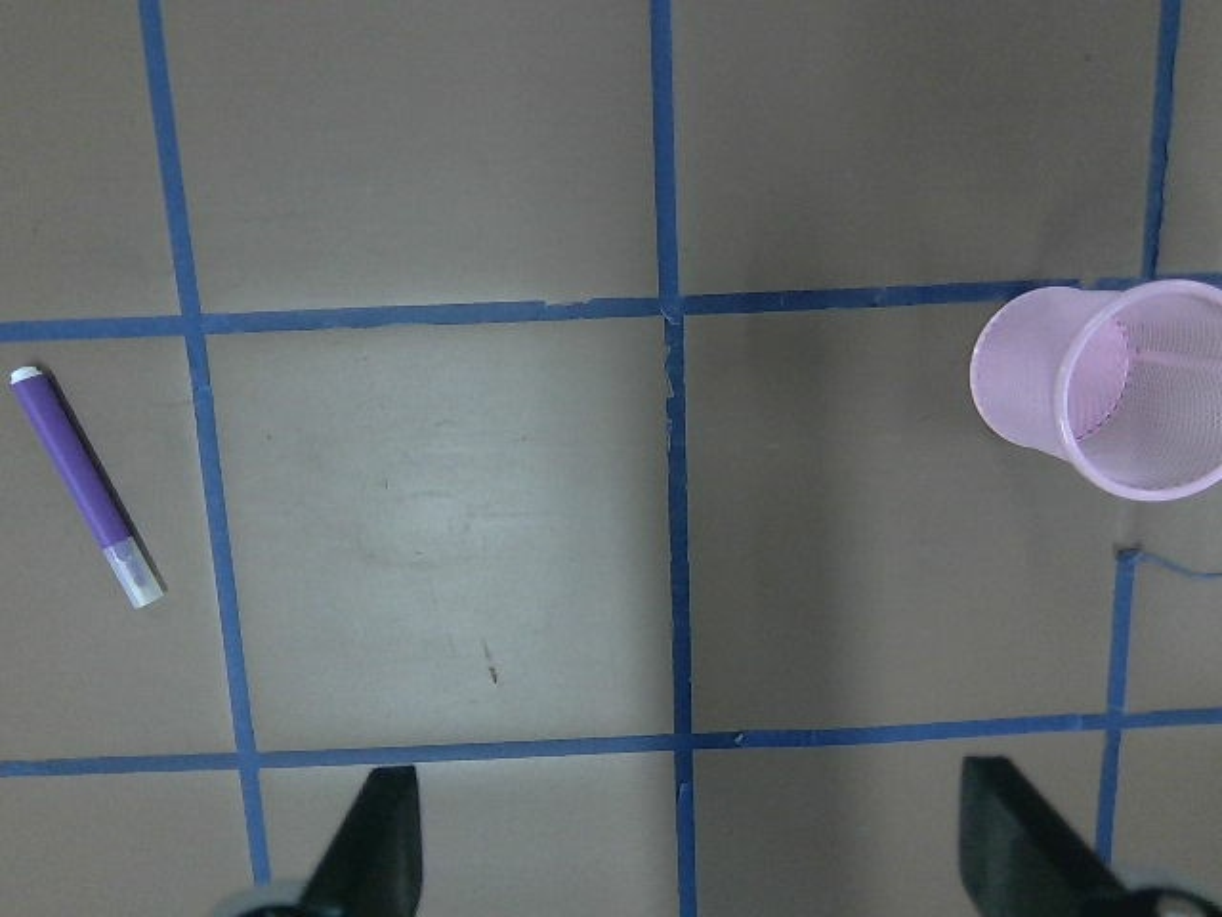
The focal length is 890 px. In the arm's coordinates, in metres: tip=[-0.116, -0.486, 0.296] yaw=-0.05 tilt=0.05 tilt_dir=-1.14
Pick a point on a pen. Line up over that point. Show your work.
Pen: pixel (31, 386)
Where the gripper would land: (630, 481)
Error right in the picture ~ -0.298 m
Error up in the picture ~ 0.056 m
Picture right, in the arm's axes = (cos(yaw), sin(yaw)) = (cos(-0.05), sin(-0.05)) = (0.999, -0.050)
Picture up, in the arm's axes = (-sin(yaw), cos(yaw)) = (0.050, 0.999)
Move = error right * picture right + error up * picture up = -0.298 * (0.999, -0.050) + 0.056 * (0.050, 0.999) = (-0.295, 0.071) m
New position = tip + move = (-0.116, -0.486) + (-0.295, 0.071) = (-0.411, -0.415) m
Length of the move = sqrt((-0.295)**2 + 0.071**2) = 0.303 m
Lined up before moving (within 0.02 m)? 0.303 >= 0.02, so no
